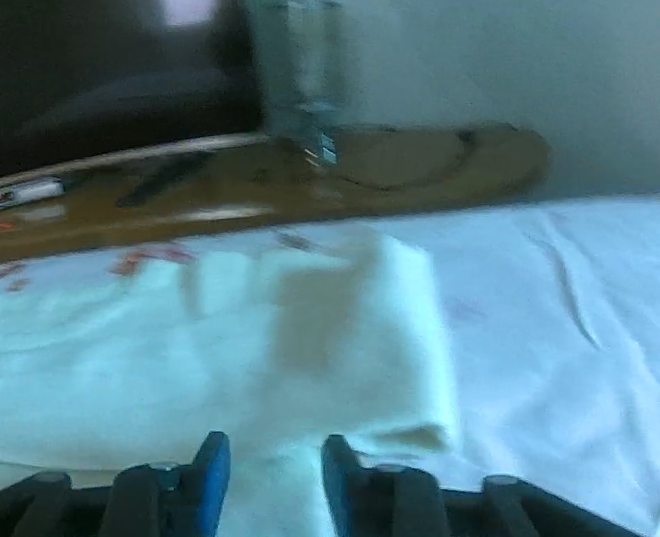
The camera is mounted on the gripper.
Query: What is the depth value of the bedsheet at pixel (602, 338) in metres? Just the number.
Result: 0.247
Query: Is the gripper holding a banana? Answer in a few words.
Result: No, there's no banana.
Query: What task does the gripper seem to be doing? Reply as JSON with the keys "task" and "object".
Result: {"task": "handling or folding a cloth", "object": "pale cloth"}
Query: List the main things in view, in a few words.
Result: Pale cloth, white sheet, dark screen, wooden surface, clear glass-like object, cable, black gripper fingers
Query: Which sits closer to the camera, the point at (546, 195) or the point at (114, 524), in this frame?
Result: point at (114, 524)
